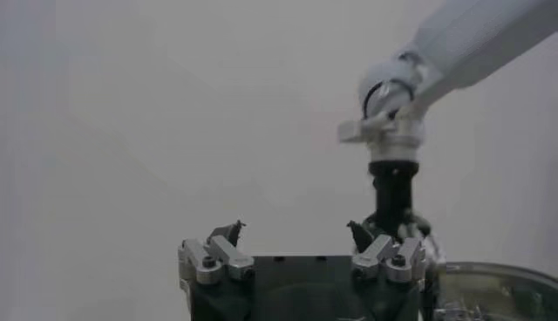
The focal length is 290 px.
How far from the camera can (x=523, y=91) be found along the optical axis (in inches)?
30.90

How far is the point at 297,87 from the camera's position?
69.8 cm

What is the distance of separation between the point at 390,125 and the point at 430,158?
0.439 meters

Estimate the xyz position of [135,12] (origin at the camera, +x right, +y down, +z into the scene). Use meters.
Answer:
(-0.331, -0.339, 0.648)

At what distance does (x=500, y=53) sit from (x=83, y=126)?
29.77 inches

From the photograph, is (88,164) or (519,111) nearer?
(88,164)

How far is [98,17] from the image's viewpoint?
0.638m

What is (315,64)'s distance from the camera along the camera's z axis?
70.5cm

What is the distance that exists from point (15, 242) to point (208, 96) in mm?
518

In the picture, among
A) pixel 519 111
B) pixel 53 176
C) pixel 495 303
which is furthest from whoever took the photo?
pixel 519 111

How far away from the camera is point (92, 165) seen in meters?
0.631

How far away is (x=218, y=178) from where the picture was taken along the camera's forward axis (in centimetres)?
66.5

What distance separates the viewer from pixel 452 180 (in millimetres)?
732

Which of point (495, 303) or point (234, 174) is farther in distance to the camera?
point (234, 174)

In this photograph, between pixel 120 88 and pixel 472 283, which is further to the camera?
pixel 120 88

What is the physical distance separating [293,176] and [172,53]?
40.1 centimetres

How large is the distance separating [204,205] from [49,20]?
0.531m

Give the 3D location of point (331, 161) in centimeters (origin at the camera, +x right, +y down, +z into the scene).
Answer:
(12.5, 0.0, 69.9)

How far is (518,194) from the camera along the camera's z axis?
29.18 inches

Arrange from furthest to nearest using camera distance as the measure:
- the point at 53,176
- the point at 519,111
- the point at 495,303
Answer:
the point at 519,111
the point at 53,176
the point at 495,303

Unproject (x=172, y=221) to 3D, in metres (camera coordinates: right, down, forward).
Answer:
(-0.246, 0.137, 0.650)

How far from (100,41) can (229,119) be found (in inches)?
13.17

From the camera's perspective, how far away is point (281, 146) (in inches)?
27.02
